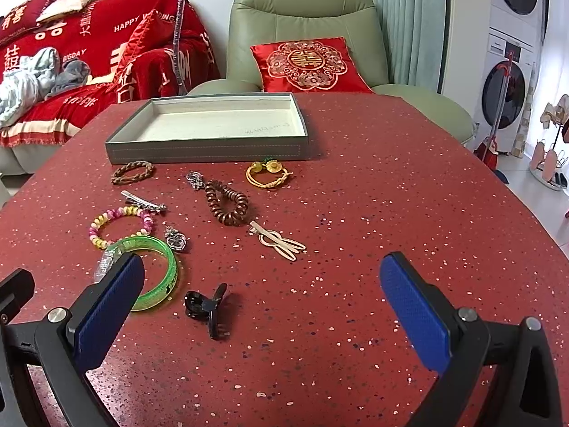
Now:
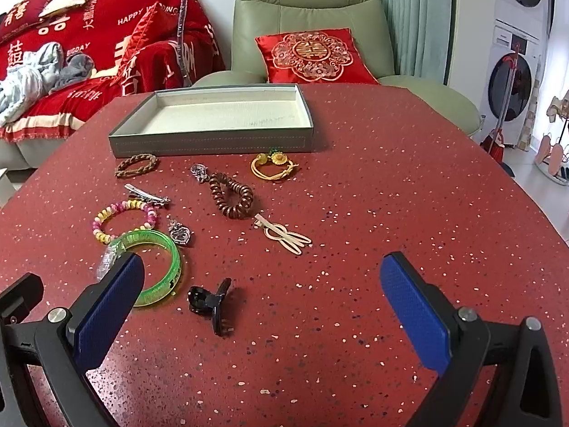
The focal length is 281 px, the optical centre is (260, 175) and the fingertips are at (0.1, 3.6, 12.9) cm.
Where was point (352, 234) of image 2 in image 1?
[346, 240]
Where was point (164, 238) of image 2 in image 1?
[161, 244]
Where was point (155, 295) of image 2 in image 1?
[152, 300]
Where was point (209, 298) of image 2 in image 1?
[205, 303]
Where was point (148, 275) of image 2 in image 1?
[145, 279]
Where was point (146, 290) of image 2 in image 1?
[143, 295]
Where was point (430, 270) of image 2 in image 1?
[425, 274]
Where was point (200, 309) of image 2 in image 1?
[197, 313]
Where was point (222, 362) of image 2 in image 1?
[218, 366]
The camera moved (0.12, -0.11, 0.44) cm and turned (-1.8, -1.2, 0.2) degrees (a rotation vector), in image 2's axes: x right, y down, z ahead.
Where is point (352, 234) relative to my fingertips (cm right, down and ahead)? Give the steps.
Match in image 1: (346, 240)
Lens distortion: small
Without the rotation = (346, 240) rotated by (1.8, 1.2, -0.2) degrees = (352, 231)
Disparity in y = 231 - 234 = -3 px, too small to triangulate
Depth by eye ~ 24.7 cm
Right of the camera ~ 8.5 cm
Down from the camera ~ 5.5 cm
Offset = (right, down, depth) - fingertips = (8.5, 5.5, 24.7) - (0.1, 3.6, 12.9) = (8.4, 1.9, 11.8) cm
Between the fingers? no
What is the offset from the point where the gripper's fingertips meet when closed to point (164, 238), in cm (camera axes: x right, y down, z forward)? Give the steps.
Match in image 1: (161, 244)
Lens distortion: small
Without the rotation = (161, 244) rotated by (1.8, 1.2, -0.2) degrees = (168, 235)
Disparity in x = 168 - 164 = 4 px, too small to triangulate
Depth by eye ~ 22.9 cm
Right of the camera ~ -8.3 cm
Down from the camera ~ 5.5 cm
Offset = (right, down, depth) - fingertips = (-8.3, 5.5, 22.9) - (0.1, 3.6, 12.9) = (-8.4, 1.9, 10.0) cm
Between the fingers? no
